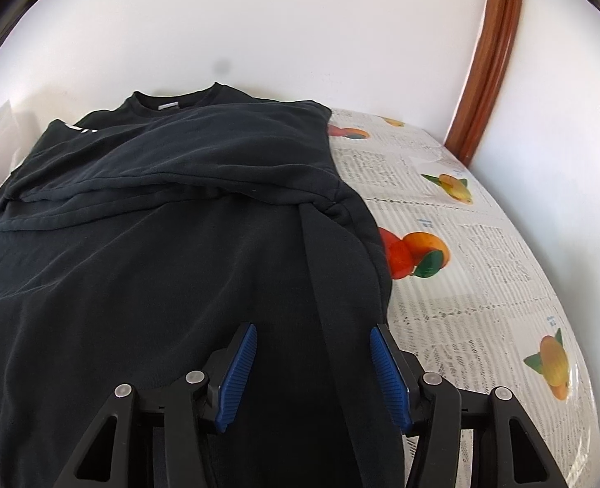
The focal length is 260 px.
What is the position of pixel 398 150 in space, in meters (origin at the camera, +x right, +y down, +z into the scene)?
(0.142, -0.140, 0.340)

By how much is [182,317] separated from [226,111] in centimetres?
22.1

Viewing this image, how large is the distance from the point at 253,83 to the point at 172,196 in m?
0.351

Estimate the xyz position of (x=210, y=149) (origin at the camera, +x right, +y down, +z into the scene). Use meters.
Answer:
(-0.072, -0.077, 0.187)

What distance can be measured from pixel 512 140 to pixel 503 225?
26.2 cm

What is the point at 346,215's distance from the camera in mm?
180

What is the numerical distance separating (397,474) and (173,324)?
0.128 meters

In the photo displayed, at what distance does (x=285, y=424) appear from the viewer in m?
0.090

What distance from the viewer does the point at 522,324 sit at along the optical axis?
15.0 cm

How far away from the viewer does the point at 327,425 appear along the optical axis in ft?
0.299

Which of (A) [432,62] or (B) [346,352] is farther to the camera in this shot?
(A) [432,62]

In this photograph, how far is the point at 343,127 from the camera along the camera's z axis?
372 mm

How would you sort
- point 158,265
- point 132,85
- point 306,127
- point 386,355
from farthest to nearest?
point 132,85
point 306,127
point 158,265
point 386,355

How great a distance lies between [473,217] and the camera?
24.7 centimetres

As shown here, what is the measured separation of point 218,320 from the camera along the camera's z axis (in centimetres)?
11.4

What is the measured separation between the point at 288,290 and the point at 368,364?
58 mm

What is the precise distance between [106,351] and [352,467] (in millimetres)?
130

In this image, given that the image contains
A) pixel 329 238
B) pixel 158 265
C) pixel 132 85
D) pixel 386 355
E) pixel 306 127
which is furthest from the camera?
pixel 132 85

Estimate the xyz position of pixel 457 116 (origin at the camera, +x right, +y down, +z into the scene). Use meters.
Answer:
(0.355, -0.303, 0.454)

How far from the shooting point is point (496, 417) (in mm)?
43

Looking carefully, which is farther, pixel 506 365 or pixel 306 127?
pixel 306 127

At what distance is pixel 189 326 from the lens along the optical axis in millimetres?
113

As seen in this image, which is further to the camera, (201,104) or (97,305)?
(201,104)
